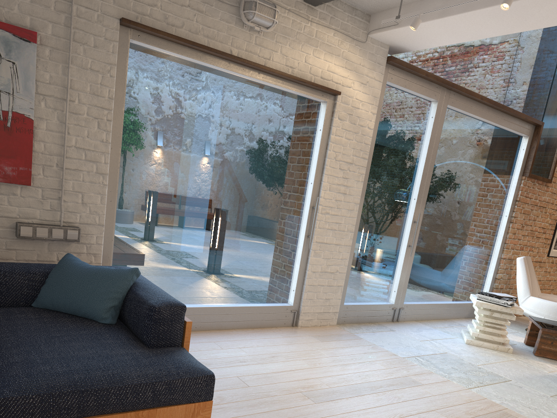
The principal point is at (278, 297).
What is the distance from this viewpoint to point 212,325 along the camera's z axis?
4369 millimetres

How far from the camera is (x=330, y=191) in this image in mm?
4685

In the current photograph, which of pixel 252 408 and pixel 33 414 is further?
pixel 252 408

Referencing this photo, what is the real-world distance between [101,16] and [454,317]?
5.40 metres

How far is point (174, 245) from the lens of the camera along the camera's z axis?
4014 millimetres

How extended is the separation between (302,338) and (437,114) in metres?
2.97

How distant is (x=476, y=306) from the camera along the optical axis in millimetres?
5427

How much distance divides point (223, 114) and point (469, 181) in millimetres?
3558

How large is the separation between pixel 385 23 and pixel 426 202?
210 cm

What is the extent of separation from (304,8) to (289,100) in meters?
0.73

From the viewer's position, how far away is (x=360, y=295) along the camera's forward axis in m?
5.47

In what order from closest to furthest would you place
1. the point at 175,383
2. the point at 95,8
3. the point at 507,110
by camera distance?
the point at 175,383, the point at 95,8, the point at 507,110

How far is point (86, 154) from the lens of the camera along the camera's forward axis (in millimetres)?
3351

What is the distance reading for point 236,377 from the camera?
3.40 m

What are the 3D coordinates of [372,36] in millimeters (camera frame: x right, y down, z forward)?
(875, -2436, 4424)

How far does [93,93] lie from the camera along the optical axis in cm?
327

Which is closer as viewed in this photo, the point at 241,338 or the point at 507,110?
the point at 241,338

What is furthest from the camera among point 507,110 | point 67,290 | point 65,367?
point 507,110

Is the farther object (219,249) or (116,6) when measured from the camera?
(219,249)

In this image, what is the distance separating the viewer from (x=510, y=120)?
19.9 ft

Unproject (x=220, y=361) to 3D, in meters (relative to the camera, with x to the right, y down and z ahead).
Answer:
(-0.45, 0.49, 3.66)

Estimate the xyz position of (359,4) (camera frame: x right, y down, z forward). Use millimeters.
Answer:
(717, -2599, 4211)

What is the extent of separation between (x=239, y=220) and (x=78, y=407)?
8.50ft
